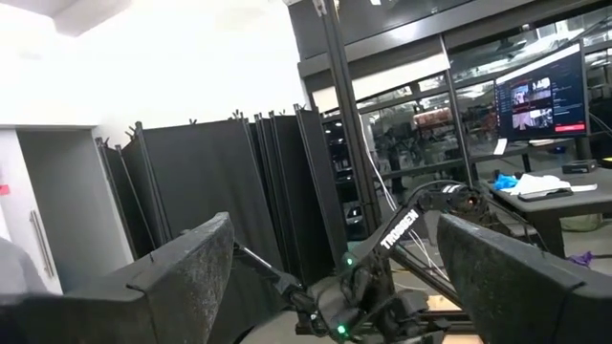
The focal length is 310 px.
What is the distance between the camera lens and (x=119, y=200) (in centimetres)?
249.0

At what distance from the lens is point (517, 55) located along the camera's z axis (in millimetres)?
3245

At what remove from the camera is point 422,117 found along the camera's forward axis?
345.1 cm

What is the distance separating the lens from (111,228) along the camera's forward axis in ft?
10.216

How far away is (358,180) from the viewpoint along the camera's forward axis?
0.765 meters

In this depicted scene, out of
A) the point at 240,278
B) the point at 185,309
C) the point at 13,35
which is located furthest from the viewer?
the point at 13,35

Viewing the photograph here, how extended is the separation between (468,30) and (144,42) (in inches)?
129.65

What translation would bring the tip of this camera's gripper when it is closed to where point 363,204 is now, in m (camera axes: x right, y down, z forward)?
(0.118, 0.062, 0.658)

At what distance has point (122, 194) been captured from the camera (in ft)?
8.253

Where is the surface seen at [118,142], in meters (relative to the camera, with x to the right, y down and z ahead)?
(-1.714, -0.260, 2.718)

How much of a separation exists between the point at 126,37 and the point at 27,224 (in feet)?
6.407

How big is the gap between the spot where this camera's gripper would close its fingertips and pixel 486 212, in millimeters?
603

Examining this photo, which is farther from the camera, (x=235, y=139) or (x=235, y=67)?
(x=235, y=67)

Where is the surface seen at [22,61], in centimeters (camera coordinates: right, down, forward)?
(-263.4, -100.6, 279.1)

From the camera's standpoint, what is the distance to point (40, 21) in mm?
2974

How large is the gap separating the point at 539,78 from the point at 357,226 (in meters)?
2.497

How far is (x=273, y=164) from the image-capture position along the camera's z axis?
2.844m

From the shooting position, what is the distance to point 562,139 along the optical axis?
1.125 meters

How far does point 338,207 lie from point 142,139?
1898 mm

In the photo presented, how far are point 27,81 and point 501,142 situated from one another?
380.7 cm

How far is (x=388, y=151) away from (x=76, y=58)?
3.445m

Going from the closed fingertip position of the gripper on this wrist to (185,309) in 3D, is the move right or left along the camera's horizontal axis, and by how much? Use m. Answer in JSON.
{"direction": "left", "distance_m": 0.040}

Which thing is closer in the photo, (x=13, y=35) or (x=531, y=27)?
(x=13, y=35)

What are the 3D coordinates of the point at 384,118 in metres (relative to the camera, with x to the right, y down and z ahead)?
(0.829, -0.606, 3.524)

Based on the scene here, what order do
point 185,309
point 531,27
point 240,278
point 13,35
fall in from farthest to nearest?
1. point 531,27
2. point 13,35
3. point 240,278
4. point 185,309

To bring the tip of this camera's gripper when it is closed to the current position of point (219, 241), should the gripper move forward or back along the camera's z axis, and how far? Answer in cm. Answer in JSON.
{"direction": "back", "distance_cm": 1.8}
